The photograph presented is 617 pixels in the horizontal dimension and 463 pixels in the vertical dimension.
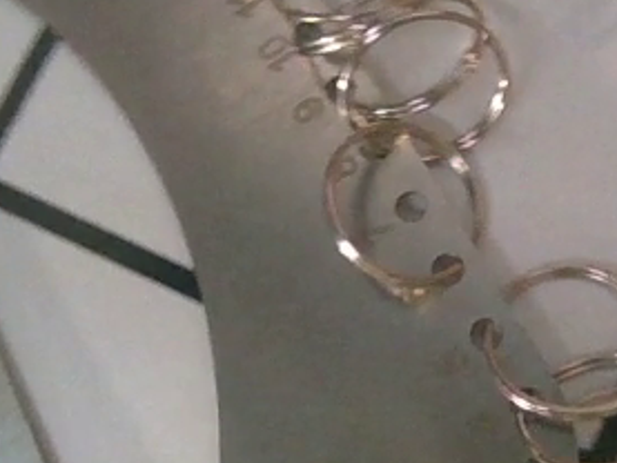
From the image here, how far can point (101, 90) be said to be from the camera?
137mm

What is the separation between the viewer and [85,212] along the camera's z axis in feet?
0.433

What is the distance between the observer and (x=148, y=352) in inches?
4.89

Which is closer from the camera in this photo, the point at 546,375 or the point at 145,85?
the point at 546,375

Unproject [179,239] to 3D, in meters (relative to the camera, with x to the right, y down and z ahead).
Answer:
(-0.018, 0.001, 0.128)

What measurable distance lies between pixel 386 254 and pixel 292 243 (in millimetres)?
13

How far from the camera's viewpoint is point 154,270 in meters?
0.127

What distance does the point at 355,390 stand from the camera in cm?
11.5

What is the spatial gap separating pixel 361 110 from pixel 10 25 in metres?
0.057

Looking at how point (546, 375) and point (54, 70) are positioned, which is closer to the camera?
point (546, 375)

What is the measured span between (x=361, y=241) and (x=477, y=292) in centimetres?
1.7

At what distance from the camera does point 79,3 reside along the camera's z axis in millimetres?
140

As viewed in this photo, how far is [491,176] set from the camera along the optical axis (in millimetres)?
120

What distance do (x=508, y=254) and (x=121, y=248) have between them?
0.055m

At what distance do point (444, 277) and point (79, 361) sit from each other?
0.052m

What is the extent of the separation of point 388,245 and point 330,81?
26 millimetres

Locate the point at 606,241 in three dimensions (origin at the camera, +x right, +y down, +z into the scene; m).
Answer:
(0.040, 0.001, 0.115)

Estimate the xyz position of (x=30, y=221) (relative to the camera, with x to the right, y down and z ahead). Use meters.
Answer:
(-0.040, -0.001, 0.133)

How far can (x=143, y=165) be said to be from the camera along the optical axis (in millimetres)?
132

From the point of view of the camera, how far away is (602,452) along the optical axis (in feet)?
0.353
